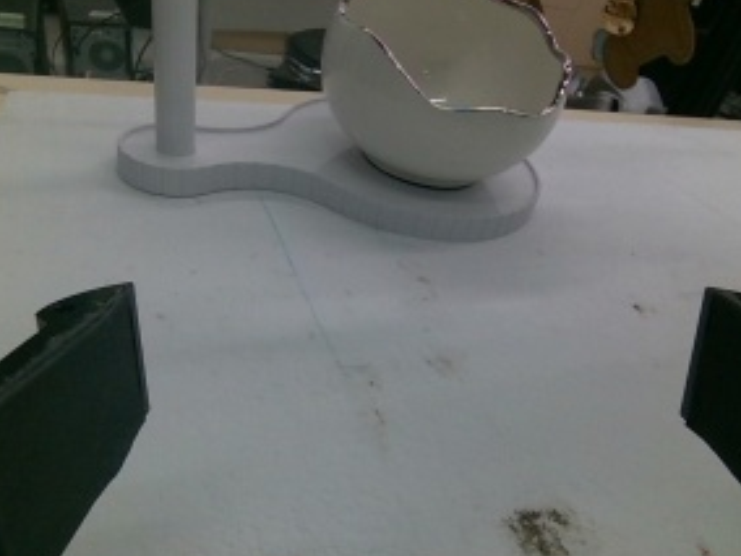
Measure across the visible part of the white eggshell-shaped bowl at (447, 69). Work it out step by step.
Physical span ≈ 12.5 cm
Edges: (340, 5), (535, 144)
Apparent span = √((535 - 340)² + (144 - 5)²) = 239 px
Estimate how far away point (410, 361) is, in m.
0.224
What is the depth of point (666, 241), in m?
0.357
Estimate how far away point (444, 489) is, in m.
0.179
